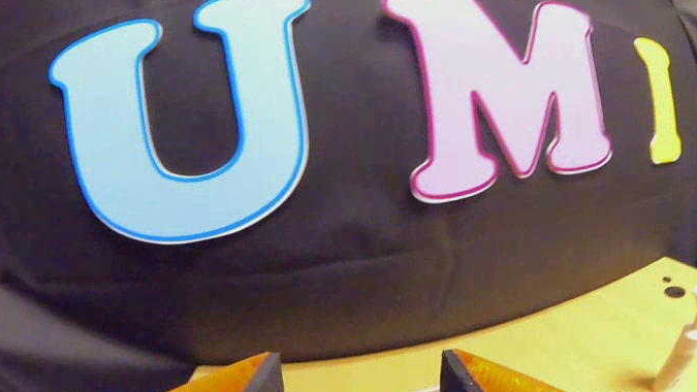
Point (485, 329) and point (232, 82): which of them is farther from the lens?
point (485, 329)
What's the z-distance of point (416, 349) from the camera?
53.0 cm
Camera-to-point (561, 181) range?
41.9 cm
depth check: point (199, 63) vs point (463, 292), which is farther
point (463, 292)
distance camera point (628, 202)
45.7 cm
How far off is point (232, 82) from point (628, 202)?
67.0 cm
